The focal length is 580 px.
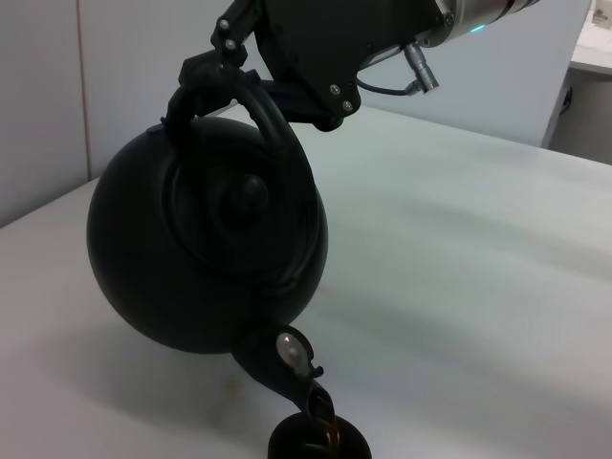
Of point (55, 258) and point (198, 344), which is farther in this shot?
point (55, 258)

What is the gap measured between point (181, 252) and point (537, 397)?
0.251 metres

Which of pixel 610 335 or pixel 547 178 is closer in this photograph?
pixel 610 335

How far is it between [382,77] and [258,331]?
24.05 inches

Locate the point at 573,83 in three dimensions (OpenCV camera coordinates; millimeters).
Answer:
(759, -412, 1631)

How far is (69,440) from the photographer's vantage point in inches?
12.01

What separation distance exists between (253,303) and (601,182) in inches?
22.35

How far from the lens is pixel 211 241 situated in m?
0.262

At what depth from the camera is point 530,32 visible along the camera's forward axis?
721mm

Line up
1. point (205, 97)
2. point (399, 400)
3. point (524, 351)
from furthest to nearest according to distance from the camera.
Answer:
point (524, 351), point (399, 400), point (205, 97)

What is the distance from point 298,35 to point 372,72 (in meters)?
0.570

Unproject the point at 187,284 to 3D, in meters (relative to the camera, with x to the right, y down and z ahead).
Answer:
(-0.050, 0.024, 0.261)

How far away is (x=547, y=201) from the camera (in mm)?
625

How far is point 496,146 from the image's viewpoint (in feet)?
2.462

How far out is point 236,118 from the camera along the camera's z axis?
29.05 inches

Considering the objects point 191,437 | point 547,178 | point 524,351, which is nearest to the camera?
point 191,437

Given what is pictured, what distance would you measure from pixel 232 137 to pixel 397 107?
0.594 m

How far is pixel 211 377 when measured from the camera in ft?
1.159

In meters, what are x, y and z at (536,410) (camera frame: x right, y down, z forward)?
(0.146, 0.110, 0.361)

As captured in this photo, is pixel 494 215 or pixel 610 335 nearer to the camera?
pixel 610 335

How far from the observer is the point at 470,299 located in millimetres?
453

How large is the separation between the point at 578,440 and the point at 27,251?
0.395 metres

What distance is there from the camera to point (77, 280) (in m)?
0.418
